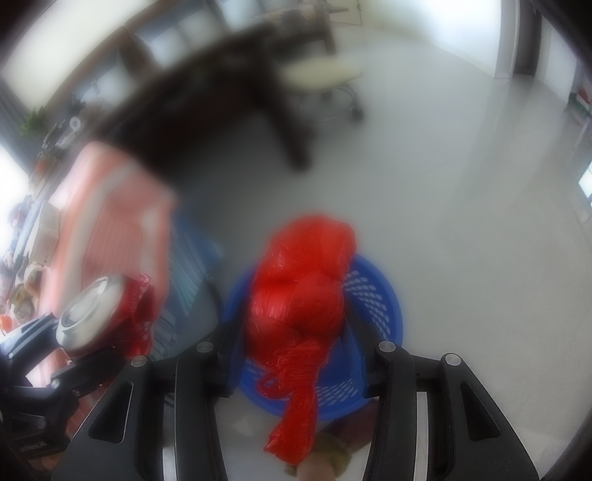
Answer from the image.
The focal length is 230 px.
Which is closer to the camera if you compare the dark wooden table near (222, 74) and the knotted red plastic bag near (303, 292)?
the knotted red plastic bag

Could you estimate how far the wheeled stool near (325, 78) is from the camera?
599 millimetres

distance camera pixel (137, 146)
667 millimetres

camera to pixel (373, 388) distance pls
63 millimetres

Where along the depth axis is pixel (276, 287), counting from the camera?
106 millimetres

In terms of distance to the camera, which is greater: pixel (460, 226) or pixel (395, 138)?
pixel (395, 138)

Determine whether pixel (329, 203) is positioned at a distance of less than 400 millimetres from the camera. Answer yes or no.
no

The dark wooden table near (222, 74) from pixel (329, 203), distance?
647 millimetres

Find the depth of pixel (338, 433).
362 millimetres

